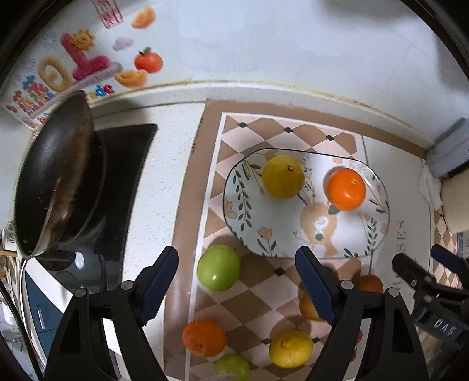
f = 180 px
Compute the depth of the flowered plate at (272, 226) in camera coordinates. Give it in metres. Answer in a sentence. The flowered plate at (272, 226) sits 0.25 m from the camera.
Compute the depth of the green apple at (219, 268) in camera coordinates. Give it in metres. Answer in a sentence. The green apple at (219, 268) sits 0.20 m from the camera.
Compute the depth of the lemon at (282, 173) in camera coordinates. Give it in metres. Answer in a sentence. The lemon at (282, 173) sits 0.22 m from the camera.
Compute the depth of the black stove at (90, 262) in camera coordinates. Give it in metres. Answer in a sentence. The black stove at (90, 262) sits 0.25 m from the camera.
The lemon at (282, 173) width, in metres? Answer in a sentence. The lemon at (282, 173) measures 0.06 m across.
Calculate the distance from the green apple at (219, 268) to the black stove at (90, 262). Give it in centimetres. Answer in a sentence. A straight line from the green apple at (219, 268) to the black stove at (90, 262) would be 28 cm long.
